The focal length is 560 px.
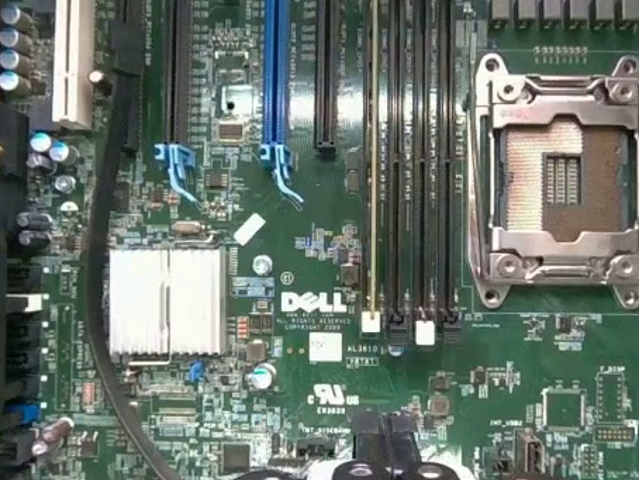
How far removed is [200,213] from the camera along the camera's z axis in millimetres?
230

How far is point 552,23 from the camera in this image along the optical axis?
0.222 meters

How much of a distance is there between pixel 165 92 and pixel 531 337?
176 mm

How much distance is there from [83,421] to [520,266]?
188 millimetres

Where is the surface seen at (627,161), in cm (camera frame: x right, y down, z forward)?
(12.4, -3.2, 21.9)

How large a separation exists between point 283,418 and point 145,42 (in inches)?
6.50

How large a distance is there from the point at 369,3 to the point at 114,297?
0.510 feet

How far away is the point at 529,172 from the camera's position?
220 millimetres

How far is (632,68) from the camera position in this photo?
0.733 feet

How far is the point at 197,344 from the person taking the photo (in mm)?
217

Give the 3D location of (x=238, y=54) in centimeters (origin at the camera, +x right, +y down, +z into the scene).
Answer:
(-3.3, -7.7, 23.3)

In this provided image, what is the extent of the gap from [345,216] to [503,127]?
0.238 feet

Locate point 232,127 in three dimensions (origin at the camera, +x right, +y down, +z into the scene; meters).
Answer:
(-0.035, -0.046, 0.230)

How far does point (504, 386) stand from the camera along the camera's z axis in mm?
218

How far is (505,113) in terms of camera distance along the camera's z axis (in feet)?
0.719

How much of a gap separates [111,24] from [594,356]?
8.91 inches

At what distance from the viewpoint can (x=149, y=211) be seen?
23.1cm

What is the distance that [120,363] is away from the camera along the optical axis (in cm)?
22.8
